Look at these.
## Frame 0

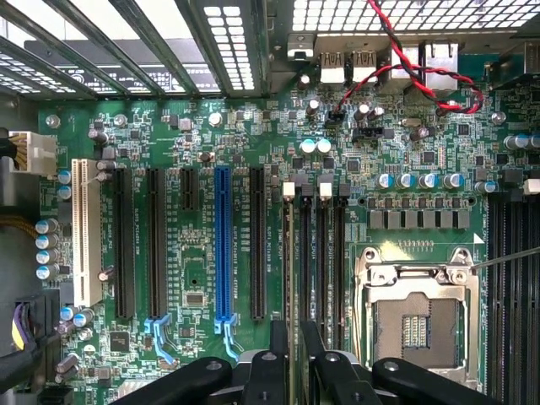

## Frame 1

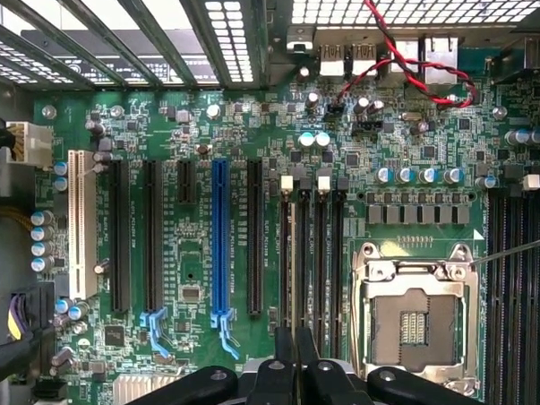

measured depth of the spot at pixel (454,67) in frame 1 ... 18 cm.
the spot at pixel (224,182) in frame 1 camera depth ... 21 cm.
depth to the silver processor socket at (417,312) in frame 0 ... 20 cm.
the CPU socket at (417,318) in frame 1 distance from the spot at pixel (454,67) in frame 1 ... 14 cm.
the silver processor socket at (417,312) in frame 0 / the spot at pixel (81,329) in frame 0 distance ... 21 cm.
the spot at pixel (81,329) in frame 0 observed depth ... 21 cm.
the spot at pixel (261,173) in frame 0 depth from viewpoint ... 20 cm.
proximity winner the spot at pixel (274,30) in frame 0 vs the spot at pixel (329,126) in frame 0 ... The spot at pixel (274,30) in frame 0.
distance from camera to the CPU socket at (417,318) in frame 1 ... 21 cm.
